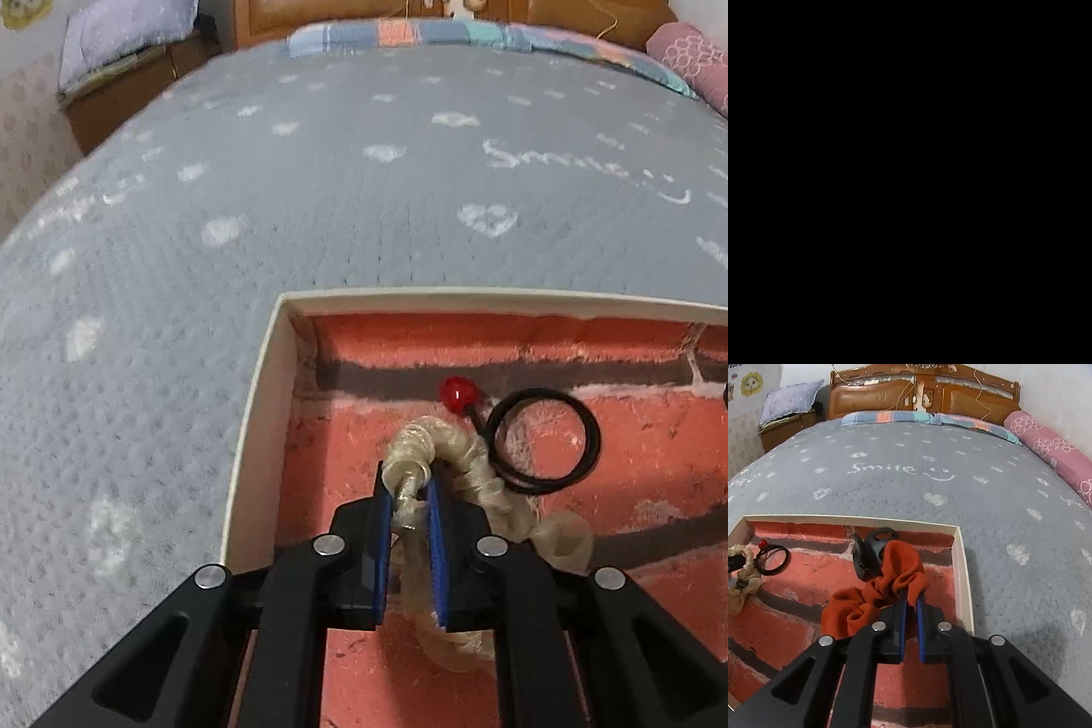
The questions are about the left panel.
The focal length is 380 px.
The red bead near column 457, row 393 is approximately 18 mm in width.
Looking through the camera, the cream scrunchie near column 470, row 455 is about 125 mm away.
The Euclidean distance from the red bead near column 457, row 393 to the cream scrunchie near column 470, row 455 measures 33 mm.
